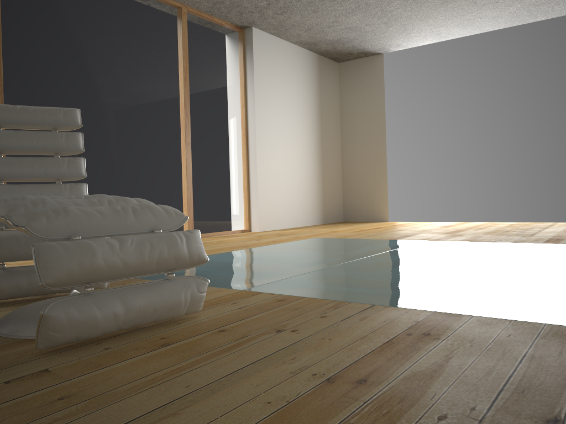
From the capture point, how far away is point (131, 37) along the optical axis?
4.58 meters

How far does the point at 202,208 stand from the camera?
17.3ft

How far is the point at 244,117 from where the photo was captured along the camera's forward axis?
589 cm

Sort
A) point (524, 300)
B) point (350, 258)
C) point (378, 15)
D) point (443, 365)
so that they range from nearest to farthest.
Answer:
point (443, 365) → point (524, 300) → point (350, 258) → point (378, 15)

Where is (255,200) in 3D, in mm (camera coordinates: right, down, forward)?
(-327, 34, 5850)

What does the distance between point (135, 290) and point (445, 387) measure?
936 mm

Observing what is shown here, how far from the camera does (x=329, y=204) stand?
721cm

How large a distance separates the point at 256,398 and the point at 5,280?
147cm

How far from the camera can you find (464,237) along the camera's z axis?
4.30m

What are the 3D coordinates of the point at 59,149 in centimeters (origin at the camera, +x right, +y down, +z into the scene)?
(-126, -27, 275)

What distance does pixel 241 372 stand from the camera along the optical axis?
1.13m

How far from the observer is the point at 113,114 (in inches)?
174

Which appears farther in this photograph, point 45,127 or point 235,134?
point 235,134

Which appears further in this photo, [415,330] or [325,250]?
[325,250]

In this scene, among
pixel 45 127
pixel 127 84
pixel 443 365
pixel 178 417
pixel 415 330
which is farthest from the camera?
pixel 127 84

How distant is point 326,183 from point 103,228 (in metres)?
5.77

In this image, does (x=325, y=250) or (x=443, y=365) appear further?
(x=325, y=250)

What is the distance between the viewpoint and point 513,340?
131 centimetres

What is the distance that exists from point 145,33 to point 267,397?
4419mm

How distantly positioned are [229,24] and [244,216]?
2.26m

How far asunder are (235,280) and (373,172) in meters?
5.12

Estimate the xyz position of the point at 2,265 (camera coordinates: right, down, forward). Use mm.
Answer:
(-1154, 280, 2016)

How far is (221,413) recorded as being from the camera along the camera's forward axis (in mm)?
923
